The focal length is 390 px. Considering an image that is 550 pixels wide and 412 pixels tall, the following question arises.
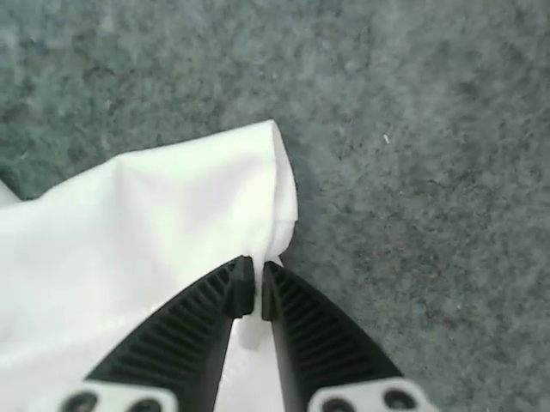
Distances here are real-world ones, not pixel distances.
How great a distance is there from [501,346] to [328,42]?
13.5 cm

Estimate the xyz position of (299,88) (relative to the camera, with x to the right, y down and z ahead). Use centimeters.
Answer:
(0.5, -3.6, 12.0)

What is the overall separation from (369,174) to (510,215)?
0.054 metres

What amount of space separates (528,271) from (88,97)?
164 millimetres

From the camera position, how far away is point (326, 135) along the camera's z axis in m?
0.125

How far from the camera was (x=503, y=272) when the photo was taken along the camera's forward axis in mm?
145

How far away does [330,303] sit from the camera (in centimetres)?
10.8

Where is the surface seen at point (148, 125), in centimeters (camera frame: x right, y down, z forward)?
(-4.2, -2.5, 12.1)

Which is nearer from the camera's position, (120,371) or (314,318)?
(120,371)

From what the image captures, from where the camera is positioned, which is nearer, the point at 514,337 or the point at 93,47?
the point at 93,47

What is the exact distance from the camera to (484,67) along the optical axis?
4.72 inches

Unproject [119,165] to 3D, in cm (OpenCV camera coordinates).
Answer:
(-5.0, -1.3, 12.0)

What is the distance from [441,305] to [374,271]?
3.1 centimetres

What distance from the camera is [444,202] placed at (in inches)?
5.29

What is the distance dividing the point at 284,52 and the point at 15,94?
0.082m

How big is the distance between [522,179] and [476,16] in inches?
2.21

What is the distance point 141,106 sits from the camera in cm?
11.9

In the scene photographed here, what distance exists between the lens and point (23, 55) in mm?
113

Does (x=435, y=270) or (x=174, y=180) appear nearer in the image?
(x=174, y=180)

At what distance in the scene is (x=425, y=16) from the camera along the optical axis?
4.51 inches

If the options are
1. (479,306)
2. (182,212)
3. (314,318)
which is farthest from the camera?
(479,306)

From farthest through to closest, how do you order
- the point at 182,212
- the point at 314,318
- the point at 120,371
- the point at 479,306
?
the point at 479,306 > the point at 182,212 > the point at 314,318 > the point at 120,371

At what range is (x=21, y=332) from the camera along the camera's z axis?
130mm
